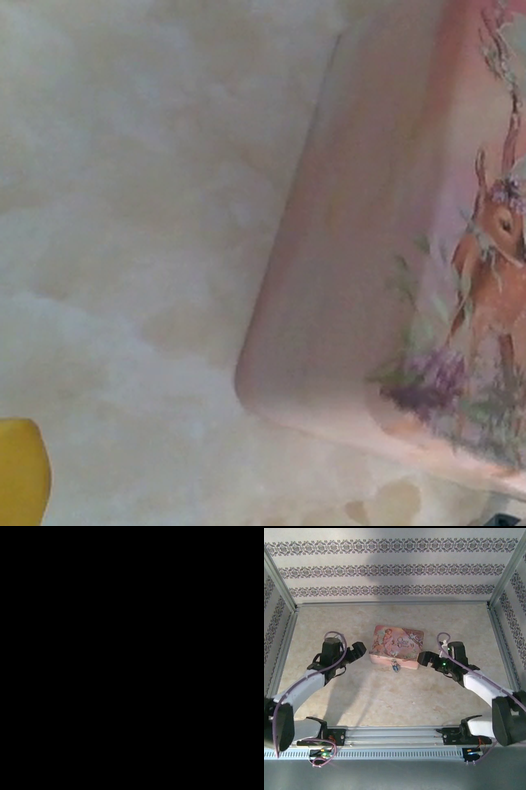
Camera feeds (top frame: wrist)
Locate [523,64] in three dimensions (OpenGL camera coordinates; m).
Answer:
(0.088, 0.067, -0.204)

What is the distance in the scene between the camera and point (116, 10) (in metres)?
0.223

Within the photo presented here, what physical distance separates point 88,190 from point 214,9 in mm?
90

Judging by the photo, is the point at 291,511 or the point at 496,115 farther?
the point at 291,511

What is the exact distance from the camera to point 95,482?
0.656 feet

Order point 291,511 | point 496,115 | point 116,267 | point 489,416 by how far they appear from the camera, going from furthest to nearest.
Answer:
point 291,511 > point 116,267 > point 496,115 > point 489,416

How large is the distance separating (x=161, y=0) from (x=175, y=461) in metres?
0.160

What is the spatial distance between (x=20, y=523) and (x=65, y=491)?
0.351 feet

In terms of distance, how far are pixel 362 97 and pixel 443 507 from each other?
17.5 cm

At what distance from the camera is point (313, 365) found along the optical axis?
0.187 meters

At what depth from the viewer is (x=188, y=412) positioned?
0.715 ft

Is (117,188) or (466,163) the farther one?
(117,188)

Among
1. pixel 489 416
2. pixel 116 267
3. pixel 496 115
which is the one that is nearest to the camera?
pixel 489 416

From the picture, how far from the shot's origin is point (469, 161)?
0.594ft

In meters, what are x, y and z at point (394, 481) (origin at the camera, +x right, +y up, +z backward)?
(0.054, -0.088, -0.259)

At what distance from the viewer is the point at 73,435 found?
199 millimetres

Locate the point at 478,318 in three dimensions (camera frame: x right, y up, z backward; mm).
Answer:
(60, -15, -173)

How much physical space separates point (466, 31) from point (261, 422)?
5.87 inches

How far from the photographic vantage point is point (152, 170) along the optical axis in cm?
22.2

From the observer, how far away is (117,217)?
0.702ft

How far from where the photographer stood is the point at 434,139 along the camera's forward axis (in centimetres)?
18.0

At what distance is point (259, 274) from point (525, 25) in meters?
0.130

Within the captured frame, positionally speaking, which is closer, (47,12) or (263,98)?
(47,12)
